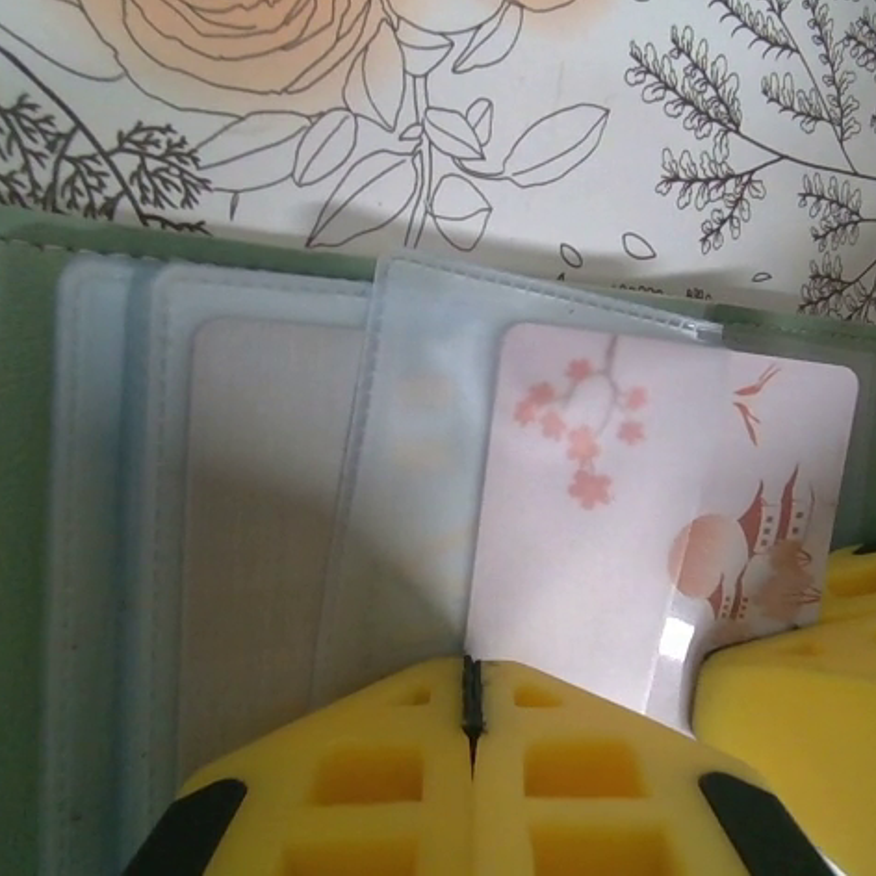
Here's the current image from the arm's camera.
Q: Looking at the image, does the pale pink blossom-printed credit card at (663, 476) sit to the right of the end effector? Answer yes or no.
A: Yes
